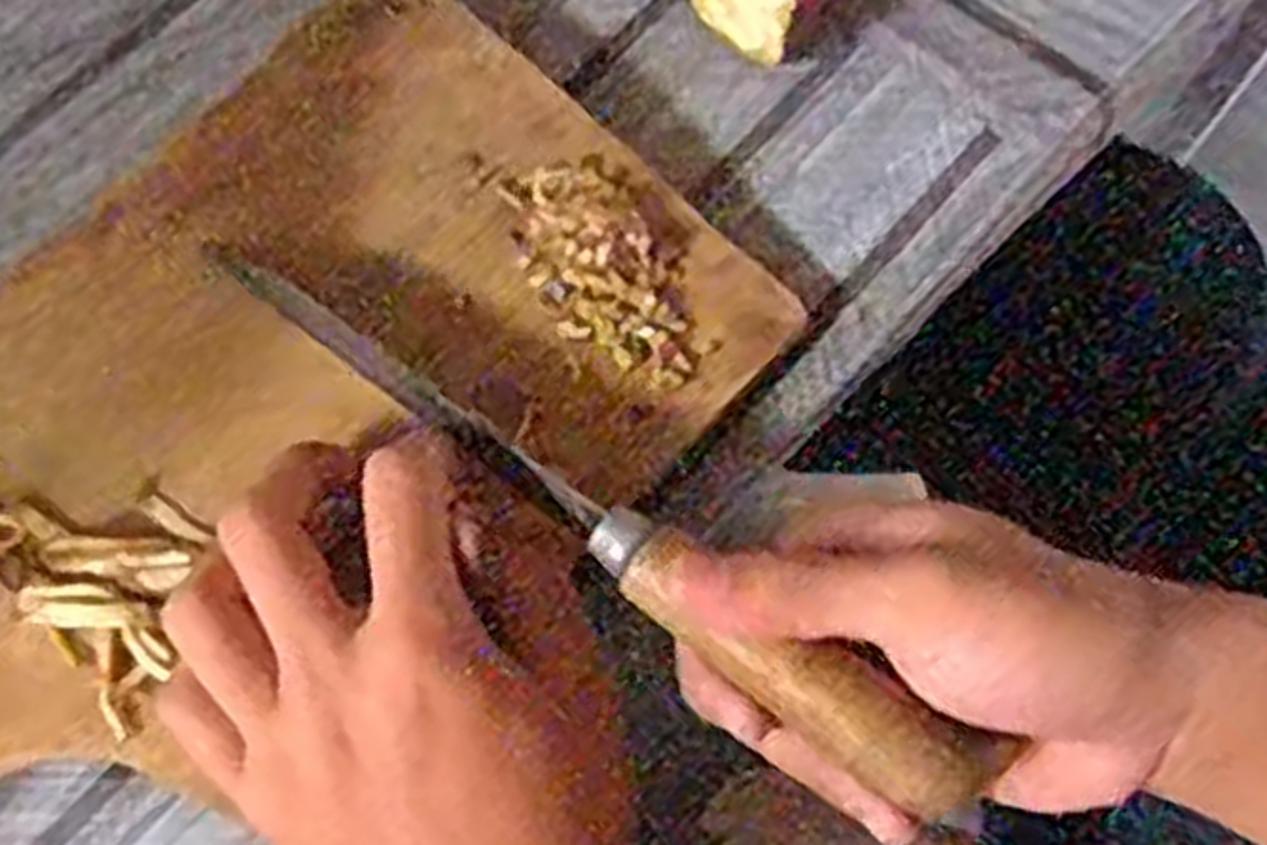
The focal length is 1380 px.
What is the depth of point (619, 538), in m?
0.361
